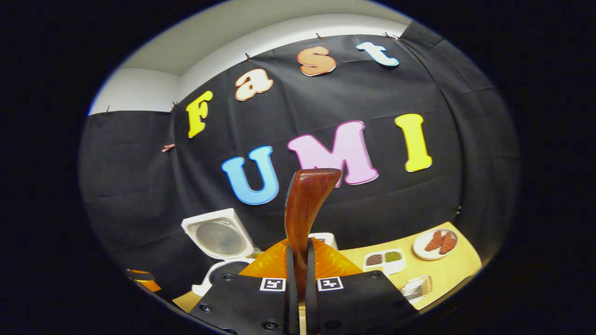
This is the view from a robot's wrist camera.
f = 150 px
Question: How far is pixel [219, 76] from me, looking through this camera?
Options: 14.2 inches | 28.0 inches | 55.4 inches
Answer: 28.0 inches

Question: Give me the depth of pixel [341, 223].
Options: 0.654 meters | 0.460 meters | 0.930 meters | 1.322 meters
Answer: 0.654 meters

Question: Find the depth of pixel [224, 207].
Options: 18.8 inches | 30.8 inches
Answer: 30.8 inches

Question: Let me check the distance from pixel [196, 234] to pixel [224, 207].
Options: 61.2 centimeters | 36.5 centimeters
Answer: 36.5 centimeters

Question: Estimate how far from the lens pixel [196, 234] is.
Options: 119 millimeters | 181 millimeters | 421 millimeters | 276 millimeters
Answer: 421 millimeters

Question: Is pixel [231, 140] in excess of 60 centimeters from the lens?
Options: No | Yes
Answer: Yes

